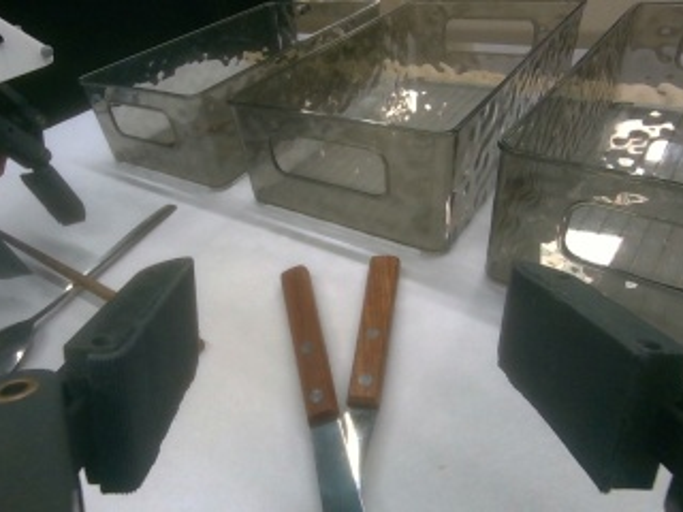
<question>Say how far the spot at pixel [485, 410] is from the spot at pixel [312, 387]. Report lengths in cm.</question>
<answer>Approximately 7.3 cm.</answer>
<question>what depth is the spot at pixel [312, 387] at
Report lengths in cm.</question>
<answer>Approximately 19.7 cm.</answer>
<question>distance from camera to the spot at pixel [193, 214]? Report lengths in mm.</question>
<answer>Approximately 337 mm.</answer>
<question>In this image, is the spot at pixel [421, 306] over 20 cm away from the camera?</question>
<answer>Yes.</answer>
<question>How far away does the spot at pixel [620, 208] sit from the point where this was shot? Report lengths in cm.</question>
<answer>Approximately 19.0 cm.</answer>
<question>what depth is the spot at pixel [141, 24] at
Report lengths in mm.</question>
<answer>Approximately 650 mm.</answer>
